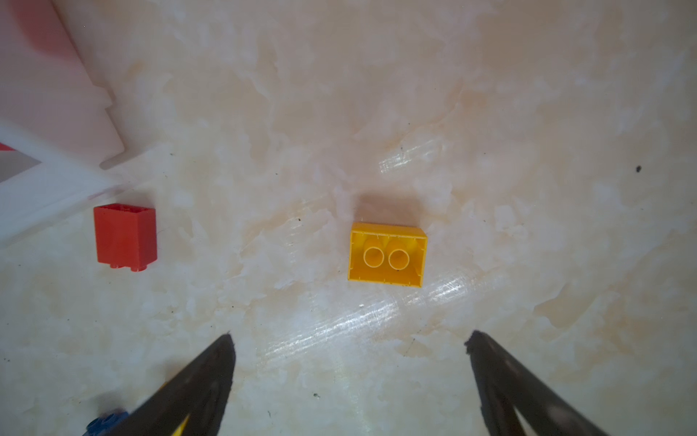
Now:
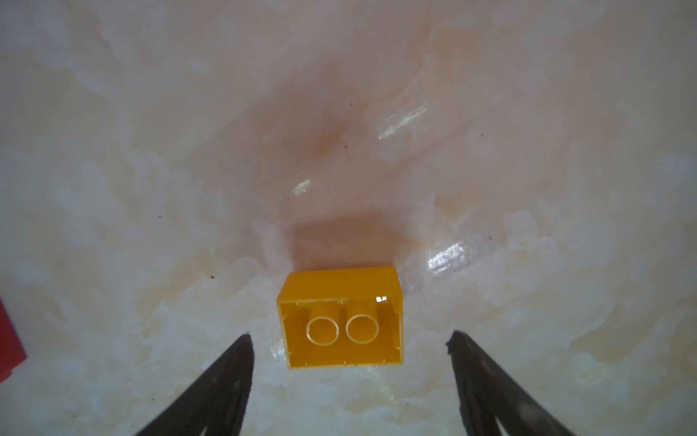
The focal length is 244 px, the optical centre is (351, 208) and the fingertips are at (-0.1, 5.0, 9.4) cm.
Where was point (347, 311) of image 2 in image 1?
[391, 245]
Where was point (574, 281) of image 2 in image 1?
[538, 260]
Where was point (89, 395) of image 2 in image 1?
[189, 296]
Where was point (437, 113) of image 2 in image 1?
[459, 136]
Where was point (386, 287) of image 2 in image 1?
[418, 233]
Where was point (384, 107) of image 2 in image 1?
[428, 128]
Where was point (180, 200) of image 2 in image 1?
[292, 165]
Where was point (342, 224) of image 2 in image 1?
[391, 196]
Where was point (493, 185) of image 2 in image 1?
[489, 186]
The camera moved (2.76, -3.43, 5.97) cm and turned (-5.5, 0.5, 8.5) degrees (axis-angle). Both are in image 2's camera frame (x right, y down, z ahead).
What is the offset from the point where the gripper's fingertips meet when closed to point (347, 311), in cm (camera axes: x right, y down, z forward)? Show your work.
In image 1: (391, 245)
Lens distortion: small
With the camera's turn undone = (391, 245) rotated by (5.5, -0.5, -8.5) degrees = (392, 215)
Shift in y = 215 - 311 = -96 px
Pixels from centre = 215 - 208 = 7 px
Depth = (focal length × move down - pixels from centre × move ahead) / shift = (244 × (-3.43) - 7 × 5.97) / (-96) = (-836.92 - 41.79) / (-96) = -878.71 / (-96) = 9.2 cm
Right of the camera ≈ -0.1 cm
Down from the camera ≈ 3.6 cm
From the fingertips = (right, down, depth) - fingertips = (-0.1, 3.6, 9.2) - (-0.1, 5.0, 9.4) = (0.0, -1.4, -0.2) cm
Between the fingers? maybe
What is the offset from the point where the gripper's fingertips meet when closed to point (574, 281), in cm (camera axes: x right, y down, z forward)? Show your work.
In image 1: (538, 260)
Lens distortion: small
With the camera's turn undone = (538, 260) rotated by (5.5, -0.5, -8.5) degrees = (537, 208)
Shift in y = 208 - 281 = -73 px
Pixels from centre = 208 - 208 = 0 px
Depth = (focal length × move down - pixels from centre × move ahead) / shift = (244 × (-3.43) - 0 × 5.97) / (-73) = (-836.92 - 0) / (-73) = -836.92 / (-73) = 11.5 cm
Right of the camera = (x - centre x) × depth / focal length = (574 - 351) × 11.5 / 244 = 10.5 cm
Down from the camera = (y - centre y) × depth / focal length = (281 - 208) × 11.5 / 244 = 3.4 cm
From the fingertips = (right, down, depth) - fingertips = (10.5, 3.4, 11.5) - (-0.1, 5.0, 9.4) = (10.6, -1.6, 2.1) cm
Between the fingers? no
